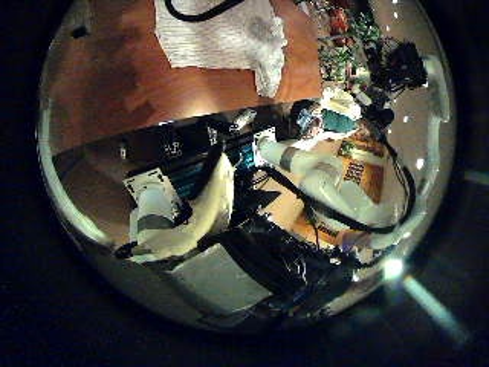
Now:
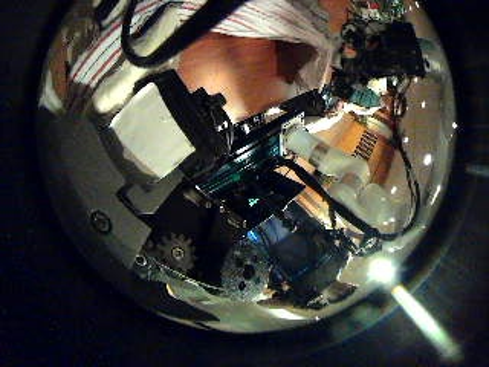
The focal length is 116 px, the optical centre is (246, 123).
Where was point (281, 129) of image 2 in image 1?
[254, 138]
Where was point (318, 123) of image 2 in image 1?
[294, 143]
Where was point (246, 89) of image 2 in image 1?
[220, 89]
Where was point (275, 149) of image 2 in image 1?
[249, 158]
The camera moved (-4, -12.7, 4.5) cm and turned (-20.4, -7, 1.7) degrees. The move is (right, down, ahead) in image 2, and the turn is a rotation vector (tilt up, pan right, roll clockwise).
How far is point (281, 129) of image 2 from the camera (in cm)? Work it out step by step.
In image 1: (254, 138)
Lens distortion: small
With the camera's turn undone = (254, 138) rotated by (20.4, 7, -1.7) degrees = (269, 96)
Disparity in y = 96 - 129 = -33 px
Pixels from centre = 96 - 123 = -27 px
Depth = (focal length * move down - pixels from centre * move ahead) / disparity = (116 * (-12.7) - (-27) * 4.5) / (-33) = (-1473.2 - (-121.5)) / (-33) = -1351.7 / (-33) = 41.0 cm
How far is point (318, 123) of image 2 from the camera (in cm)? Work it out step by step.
In image 1: (294, 143)
Lens distortion: too large to triangulate
Estimated depth: about 73.7 cm
